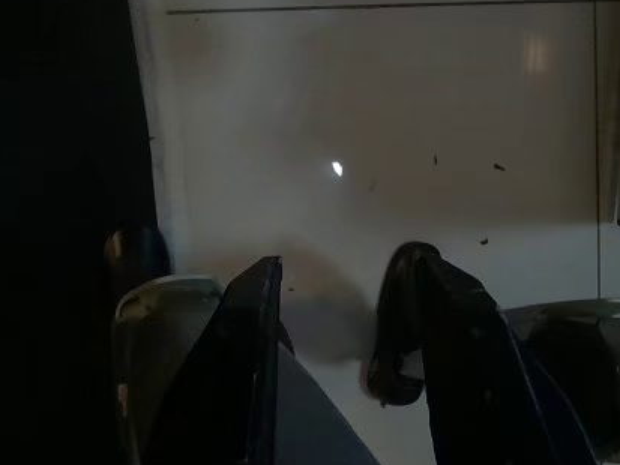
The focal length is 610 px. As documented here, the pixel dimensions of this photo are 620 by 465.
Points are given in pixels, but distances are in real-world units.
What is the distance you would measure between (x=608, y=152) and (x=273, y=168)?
1.569 feet

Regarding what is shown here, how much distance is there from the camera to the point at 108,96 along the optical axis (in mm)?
611

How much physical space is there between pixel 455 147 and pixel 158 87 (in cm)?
36.6

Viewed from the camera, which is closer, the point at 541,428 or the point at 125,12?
the point at 541,428

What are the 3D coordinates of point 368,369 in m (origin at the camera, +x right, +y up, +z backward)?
(0.074, -0.171, -0.763)

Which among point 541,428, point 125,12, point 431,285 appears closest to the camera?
point 541,428

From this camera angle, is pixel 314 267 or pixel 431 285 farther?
pixel 314 267

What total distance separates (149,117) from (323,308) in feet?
0.966

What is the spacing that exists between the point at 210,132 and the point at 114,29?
0.141m

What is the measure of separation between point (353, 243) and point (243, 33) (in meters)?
0.271

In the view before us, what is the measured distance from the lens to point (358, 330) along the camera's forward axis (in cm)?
74.8

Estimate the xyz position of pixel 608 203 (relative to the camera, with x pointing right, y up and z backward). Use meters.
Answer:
(0.420, 0.042, -0.846)

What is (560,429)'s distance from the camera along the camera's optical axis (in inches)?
2.84

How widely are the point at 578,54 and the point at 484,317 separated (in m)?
0.813

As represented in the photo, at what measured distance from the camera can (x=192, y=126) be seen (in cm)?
65.2

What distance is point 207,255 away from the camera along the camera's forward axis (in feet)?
2.232

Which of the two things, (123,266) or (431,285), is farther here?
(123,266)

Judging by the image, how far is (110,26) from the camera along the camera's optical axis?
0.603 metres

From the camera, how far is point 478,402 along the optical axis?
78 millimetres

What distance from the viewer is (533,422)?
73 mm

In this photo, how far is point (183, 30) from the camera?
633mm

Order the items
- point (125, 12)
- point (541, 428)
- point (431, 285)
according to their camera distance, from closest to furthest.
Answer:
point (541, 428)
point (431, 285)
point (125, 12)

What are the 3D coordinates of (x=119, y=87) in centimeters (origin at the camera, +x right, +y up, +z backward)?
(-19.3, 14.7, -61.3)
